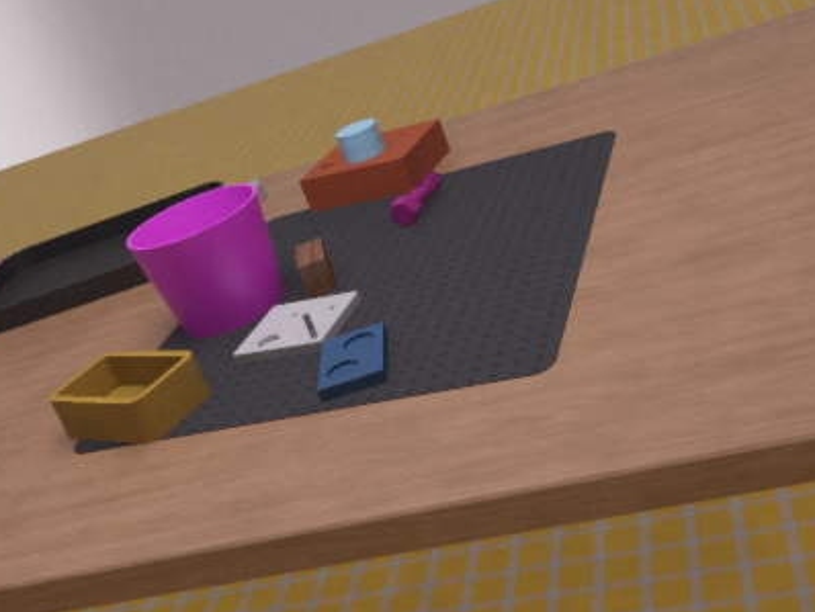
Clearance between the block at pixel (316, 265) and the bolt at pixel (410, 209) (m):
0.074
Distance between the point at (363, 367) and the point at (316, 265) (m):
0.194
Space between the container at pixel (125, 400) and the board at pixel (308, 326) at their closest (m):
0.037
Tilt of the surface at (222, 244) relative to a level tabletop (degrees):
83
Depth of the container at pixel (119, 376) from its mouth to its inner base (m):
0.029
